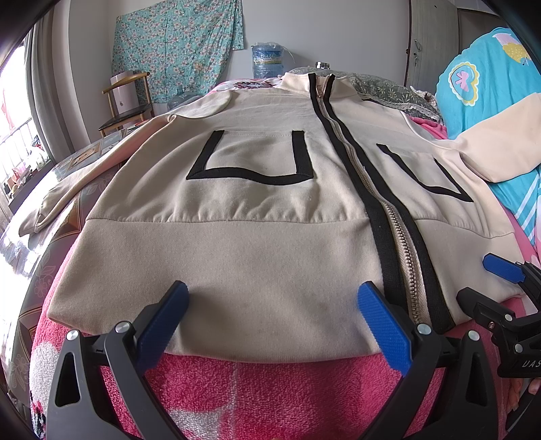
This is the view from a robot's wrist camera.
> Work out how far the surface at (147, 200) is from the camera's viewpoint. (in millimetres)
157 millimetres
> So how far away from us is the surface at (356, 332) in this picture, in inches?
3.7 inches
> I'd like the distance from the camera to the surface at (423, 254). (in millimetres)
111 millimetres
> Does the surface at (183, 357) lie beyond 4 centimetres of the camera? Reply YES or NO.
YES
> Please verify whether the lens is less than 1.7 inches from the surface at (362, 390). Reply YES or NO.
NO
